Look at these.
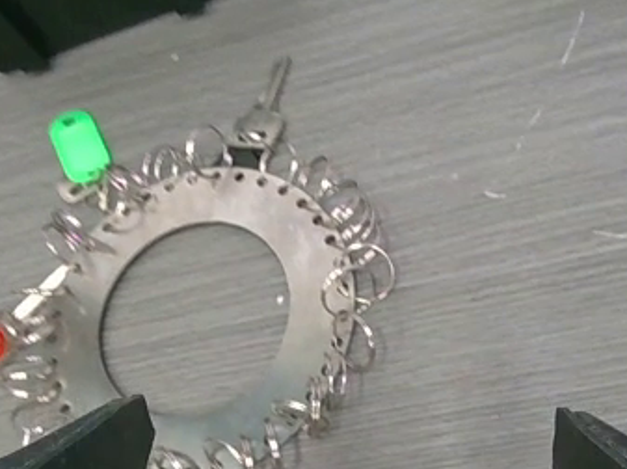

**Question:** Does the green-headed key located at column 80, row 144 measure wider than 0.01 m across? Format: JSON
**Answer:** {"answer": true}

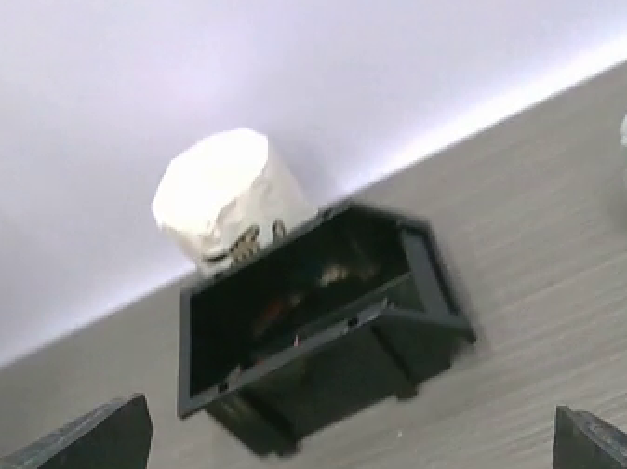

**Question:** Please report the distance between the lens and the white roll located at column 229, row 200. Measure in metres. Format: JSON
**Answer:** {"answer_m": 0.514}

